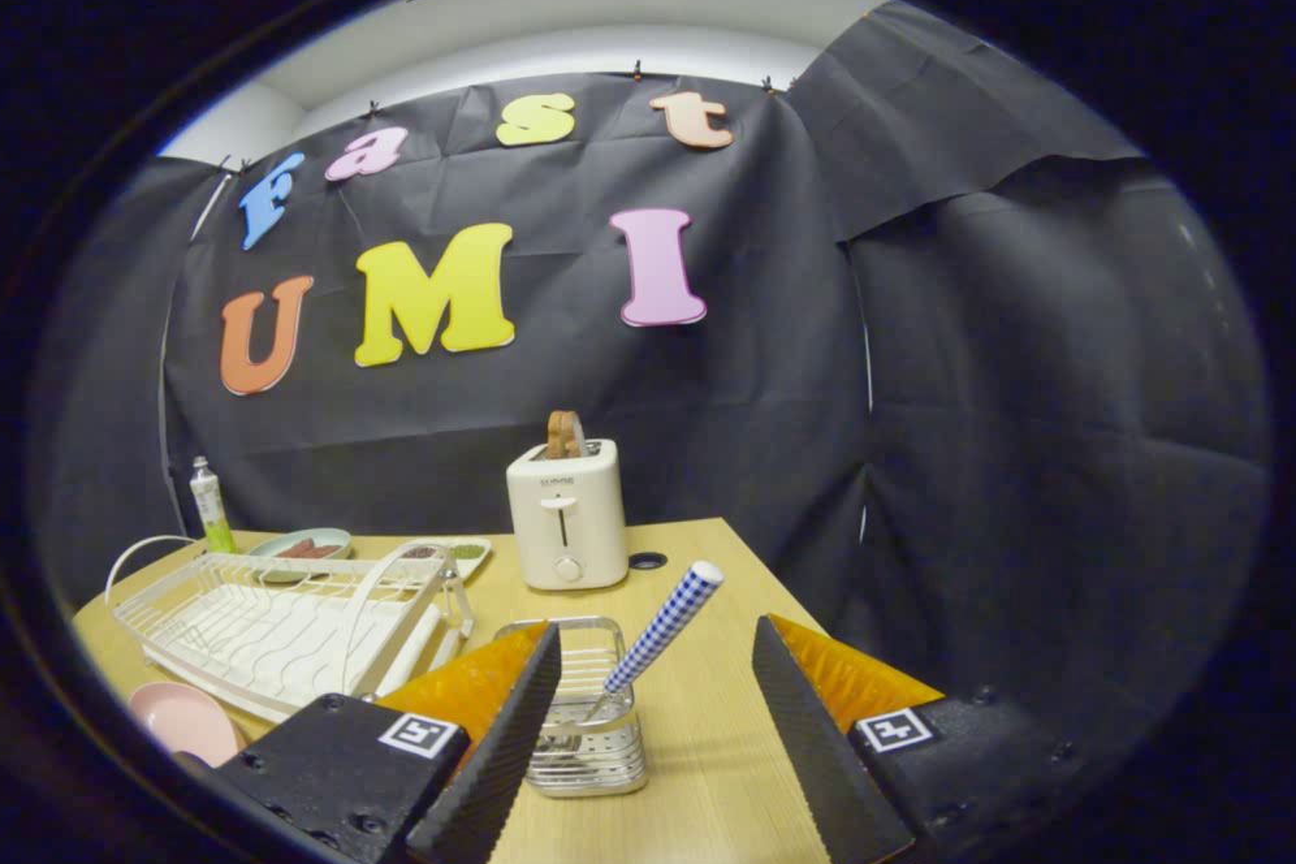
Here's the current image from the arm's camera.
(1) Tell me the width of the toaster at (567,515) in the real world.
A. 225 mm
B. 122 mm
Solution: B.
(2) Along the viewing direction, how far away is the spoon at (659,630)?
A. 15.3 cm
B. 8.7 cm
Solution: A.
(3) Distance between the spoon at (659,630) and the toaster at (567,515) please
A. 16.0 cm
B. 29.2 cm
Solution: B.
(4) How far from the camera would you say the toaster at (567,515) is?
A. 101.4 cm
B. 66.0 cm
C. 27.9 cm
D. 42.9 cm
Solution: D.
